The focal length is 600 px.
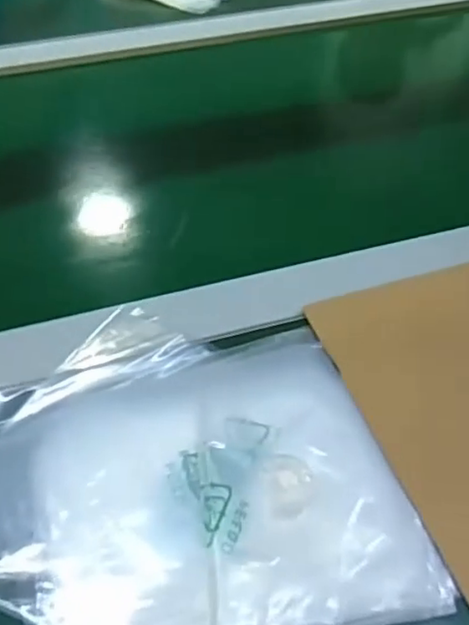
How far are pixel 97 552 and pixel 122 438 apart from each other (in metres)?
0.069

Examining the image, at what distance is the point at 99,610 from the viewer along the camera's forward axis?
0.341 meters

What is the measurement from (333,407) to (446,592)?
12.1cm

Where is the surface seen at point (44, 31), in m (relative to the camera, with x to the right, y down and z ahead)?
(-0.345, -0.512, 1.031)

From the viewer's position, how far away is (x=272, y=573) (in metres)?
0.354

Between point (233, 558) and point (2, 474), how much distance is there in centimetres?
15.4

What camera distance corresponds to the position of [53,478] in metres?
0.381

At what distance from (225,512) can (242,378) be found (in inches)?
3.86

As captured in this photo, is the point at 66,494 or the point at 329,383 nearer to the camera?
the point at 66,494

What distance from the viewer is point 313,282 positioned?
489mm

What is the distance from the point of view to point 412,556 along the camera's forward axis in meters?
0.379

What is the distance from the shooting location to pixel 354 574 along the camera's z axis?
365mm

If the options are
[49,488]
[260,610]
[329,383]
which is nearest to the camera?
[260,610]

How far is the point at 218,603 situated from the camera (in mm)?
344

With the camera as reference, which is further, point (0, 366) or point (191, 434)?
point (0, 366)

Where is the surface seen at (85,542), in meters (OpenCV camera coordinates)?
(-0.087, 0.132, 0.358)

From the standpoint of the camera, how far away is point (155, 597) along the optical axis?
1.132 ft

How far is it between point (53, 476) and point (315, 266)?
0.256 metres

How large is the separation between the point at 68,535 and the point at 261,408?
0.477 ft

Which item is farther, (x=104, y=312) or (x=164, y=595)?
(x=104, y=312)

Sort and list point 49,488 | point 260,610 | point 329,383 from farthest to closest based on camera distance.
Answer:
point 329,383, point 49,488, point 260,610

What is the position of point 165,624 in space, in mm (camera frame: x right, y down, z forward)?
(-38, 165, 339)

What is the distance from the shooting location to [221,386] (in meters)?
0.429
